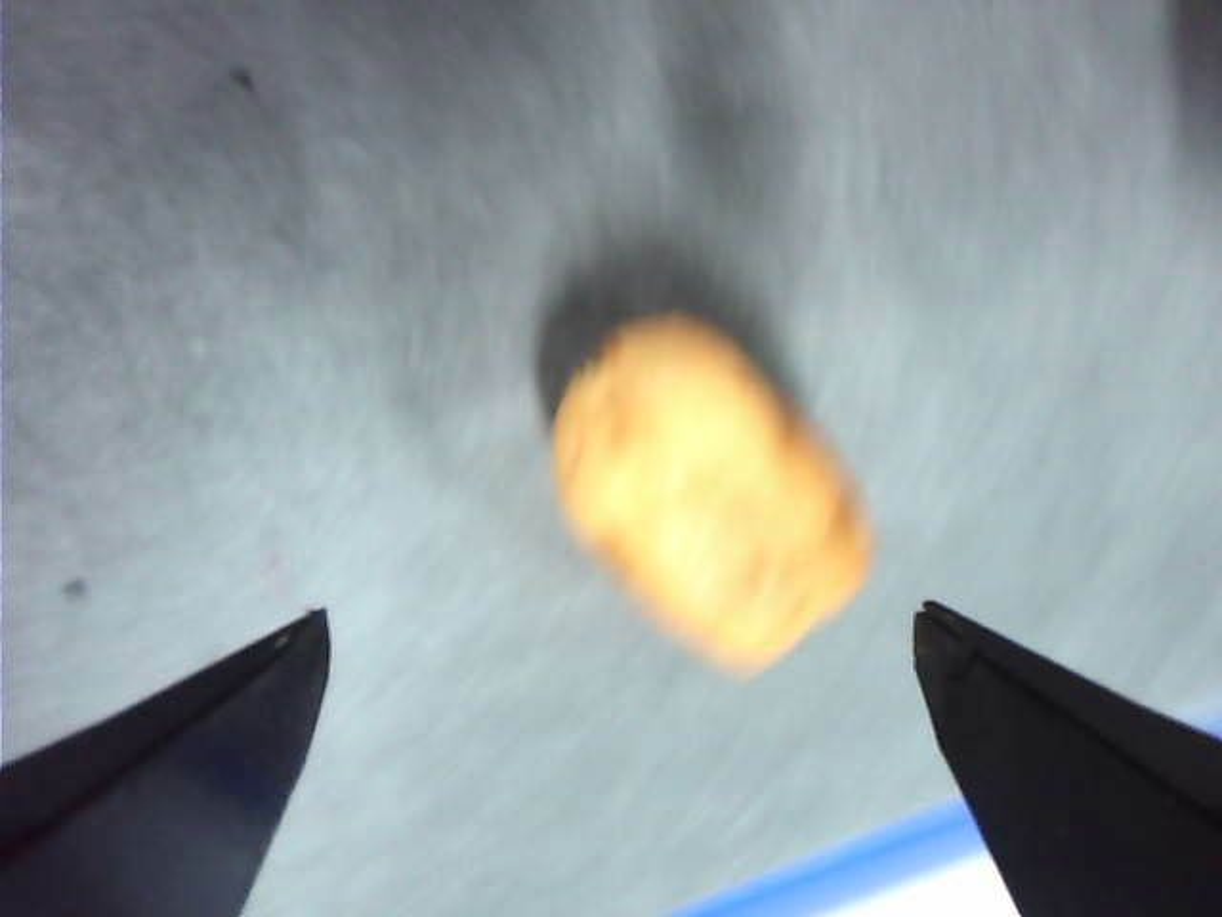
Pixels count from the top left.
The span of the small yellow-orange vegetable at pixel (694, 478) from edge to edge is 5.5 centimetres.
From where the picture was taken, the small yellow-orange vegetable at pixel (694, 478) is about 18.7 centimetres away.
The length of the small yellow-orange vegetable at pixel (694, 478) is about 8.1 centimetres.
